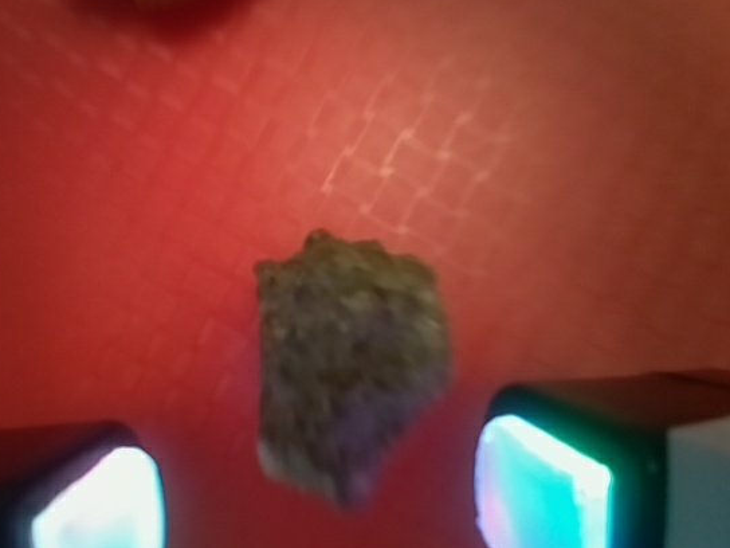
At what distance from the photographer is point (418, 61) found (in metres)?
0.10

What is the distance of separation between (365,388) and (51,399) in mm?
76

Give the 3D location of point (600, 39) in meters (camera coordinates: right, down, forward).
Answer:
(0.052, -0.052, 0.099)

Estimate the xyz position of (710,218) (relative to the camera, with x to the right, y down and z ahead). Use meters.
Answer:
(0.078, -0.013, 0.100)

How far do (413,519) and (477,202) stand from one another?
0.07 meters

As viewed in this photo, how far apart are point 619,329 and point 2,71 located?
15.3 centimetres

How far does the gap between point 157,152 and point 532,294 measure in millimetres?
88

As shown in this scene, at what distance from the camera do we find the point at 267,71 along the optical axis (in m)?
0.10

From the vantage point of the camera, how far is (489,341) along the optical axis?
9.8 centimetres

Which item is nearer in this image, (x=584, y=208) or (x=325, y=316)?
(x=325, y=316)

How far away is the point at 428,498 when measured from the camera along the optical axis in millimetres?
97

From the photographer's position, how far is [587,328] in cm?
9.9

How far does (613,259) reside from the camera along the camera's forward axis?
99 mm

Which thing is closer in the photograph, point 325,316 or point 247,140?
point 325,316

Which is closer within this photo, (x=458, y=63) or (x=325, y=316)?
(x=325, y=316)

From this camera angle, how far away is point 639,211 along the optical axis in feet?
0.33

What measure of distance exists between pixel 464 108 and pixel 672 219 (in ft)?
0.17

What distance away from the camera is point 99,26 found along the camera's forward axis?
0.305ft

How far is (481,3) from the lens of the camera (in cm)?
9.7

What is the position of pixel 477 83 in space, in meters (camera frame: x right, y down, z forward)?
(0.024, -0.041, 0.097)
